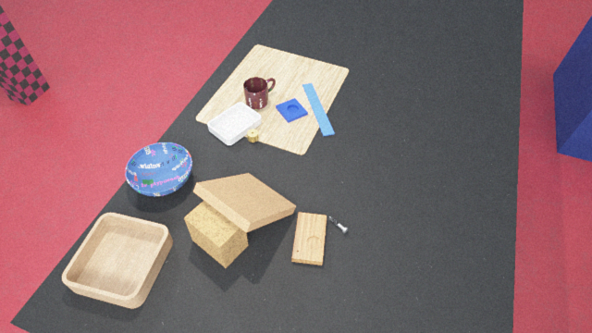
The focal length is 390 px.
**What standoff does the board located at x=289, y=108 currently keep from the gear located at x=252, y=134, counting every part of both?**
Approximately 9.5 cm

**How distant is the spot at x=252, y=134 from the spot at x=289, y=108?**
Approximately 15.9 cm

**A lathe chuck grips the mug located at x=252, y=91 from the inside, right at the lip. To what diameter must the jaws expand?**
Approximately 6.8 cm

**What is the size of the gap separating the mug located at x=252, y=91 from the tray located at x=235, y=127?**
Approximately 1.2 cm

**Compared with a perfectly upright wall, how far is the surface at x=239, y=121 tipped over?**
Approximately 90 degrees

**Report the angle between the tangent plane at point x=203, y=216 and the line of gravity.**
Approximately 90 degrees

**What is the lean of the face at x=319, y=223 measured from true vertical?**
Approximately 90 degrees

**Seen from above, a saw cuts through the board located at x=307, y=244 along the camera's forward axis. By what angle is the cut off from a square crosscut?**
Approximately 83 degrees

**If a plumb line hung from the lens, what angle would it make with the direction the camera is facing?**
Approximately 39 degrees

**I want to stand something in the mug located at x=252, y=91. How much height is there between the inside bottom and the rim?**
Approximately 5.9 cm

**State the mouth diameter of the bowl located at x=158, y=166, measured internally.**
Approximately 15.0 cm

